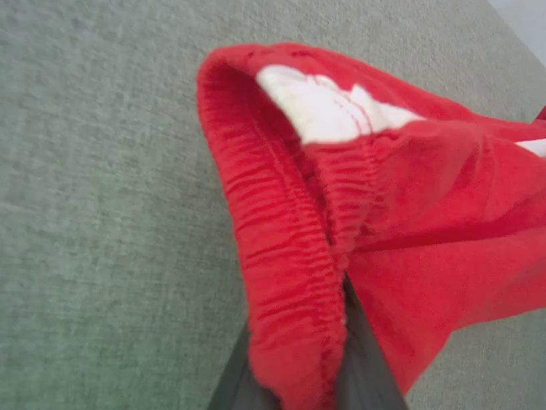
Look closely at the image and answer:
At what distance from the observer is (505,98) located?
25.6 centimetres

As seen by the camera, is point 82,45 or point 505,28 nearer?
point 82,45

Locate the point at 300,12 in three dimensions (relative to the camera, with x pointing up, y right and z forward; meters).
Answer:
(0.088, 0.013, 0.151)

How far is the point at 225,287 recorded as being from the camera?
11.7cm

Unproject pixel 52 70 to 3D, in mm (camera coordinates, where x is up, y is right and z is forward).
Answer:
(38, -62, 101)

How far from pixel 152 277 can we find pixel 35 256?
0.030m

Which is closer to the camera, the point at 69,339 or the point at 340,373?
the point at 340,373

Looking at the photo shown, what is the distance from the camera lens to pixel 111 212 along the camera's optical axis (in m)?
0.104

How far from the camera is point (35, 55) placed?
0.100 m

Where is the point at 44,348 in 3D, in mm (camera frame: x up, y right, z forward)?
(-38, -61, 95)

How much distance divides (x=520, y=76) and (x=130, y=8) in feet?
1.158

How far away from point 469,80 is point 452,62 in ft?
0.069

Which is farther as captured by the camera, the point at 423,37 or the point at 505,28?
the point at 505,28

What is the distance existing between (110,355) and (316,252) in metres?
0.074

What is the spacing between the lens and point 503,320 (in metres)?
0.200

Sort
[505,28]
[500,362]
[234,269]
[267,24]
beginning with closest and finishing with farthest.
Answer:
[234,269]
[267,24]
[500,362]
[505,28]

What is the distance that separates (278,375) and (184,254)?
6.1 cm

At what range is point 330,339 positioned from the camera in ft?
0.205

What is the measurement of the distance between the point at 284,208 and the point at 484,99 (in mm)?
241

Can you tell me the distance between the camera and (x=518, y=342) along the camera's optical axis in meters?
0.210

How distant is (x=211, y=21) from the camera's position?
0.417 feet

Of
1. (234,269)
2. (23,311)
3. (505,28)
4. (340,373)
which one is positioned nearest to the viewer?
(340,373)

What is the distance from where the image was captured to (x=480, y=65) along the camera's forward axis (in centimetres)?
24.4
